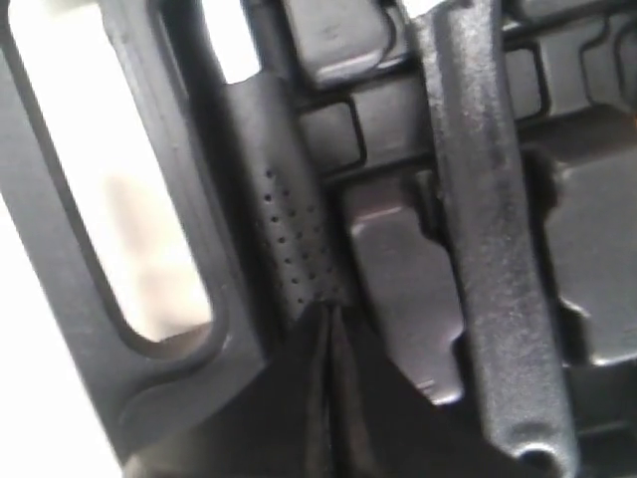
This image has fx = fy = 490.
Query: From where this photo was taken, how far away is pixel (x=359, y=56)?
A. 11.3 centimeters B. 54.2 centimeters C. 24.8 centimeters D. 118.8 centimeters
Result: A. 11.3 centimeters
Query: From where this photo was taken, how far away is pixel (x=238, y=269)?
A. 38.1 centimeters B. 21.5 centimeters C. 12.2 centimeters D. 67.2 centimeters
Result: C. 12.2 centimeters
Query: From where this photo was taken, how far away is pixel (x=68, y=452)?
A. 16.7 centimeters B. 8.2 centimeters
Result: A. 16.7 centimeters
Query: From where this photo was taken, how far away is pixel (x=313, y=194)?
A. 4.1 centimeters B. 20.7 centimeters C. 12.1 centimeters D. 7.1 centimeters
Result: C. 12.1 centimeters
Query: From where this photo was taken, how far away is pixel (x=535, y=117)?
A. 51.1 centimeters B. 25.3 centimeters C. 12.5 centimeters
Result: C. 12.5 centimeters
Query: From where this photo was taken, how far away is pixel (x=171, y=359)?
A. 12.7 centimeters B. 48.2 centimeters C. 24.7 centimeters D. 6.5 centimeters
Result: A. 12.7 centimeters
